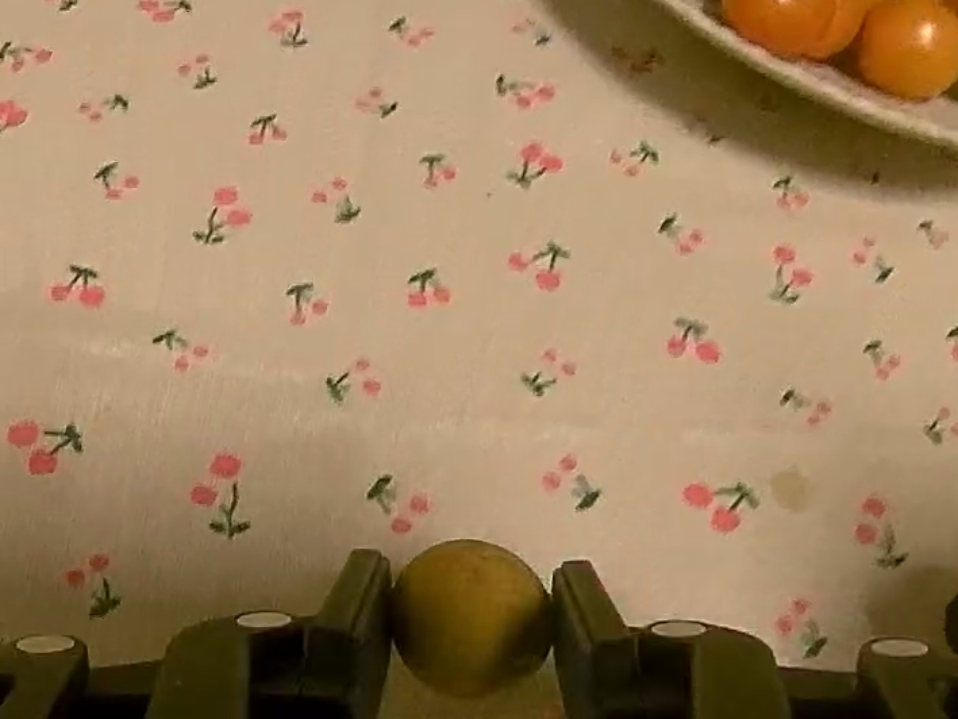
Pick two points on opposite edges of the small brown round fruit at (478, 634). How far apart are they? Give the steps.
True size ≈ 2.3 cm
Opposite edges: (432, 546), (505, 685)
Size in pixels = √((505 − 432)² + (685 − 546)²) = 157 px
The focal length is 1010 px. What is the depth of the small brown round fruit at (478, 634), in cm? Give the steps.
Distance from the camera = focal length × true size / size in pixels = 1010 × 2.3 / 157 = 14.8 cm
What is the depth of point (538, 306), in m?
0.247
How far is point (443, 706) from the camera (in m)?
0.187
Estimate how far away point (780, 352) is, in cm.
25.0
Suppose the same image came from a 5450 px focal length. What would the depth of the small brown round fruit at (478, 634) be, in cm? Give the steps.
Distance from the camera = focal length × true size / size in pixels = 5450 × 2.3 / 157 = 79.8 cm
